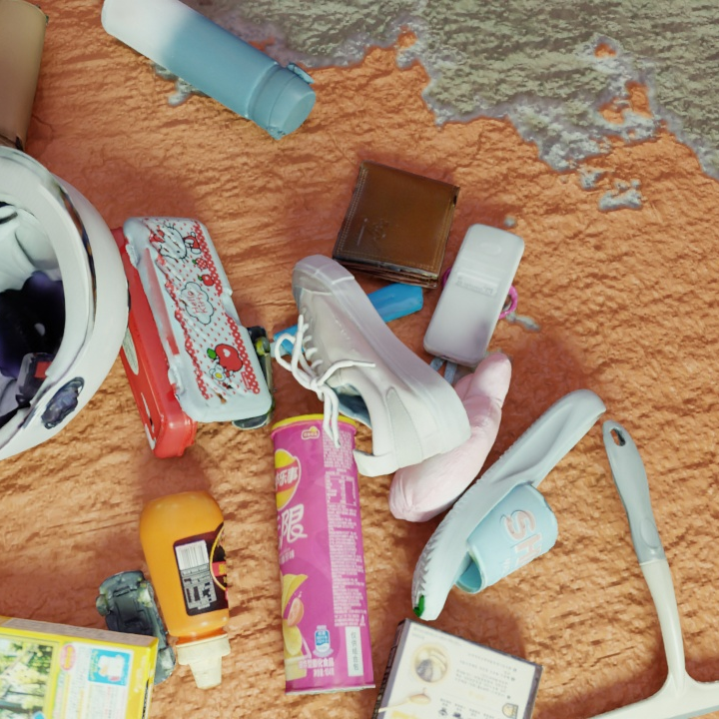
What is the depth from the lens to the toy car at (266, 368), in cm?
78.8
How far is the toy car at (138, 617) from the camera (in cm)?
71.4
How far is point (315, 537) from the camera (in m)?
0.691
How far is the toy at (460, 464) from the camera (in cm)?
74.3
